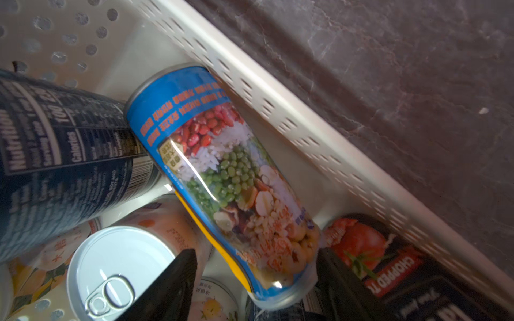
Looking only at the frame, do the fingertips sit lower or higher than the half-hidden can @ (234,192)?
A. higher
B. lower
B

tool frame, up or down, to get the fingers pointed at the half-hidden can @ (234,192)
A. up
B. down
A

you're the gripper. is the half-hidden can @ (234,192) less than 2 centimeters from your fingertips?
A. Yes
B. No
B

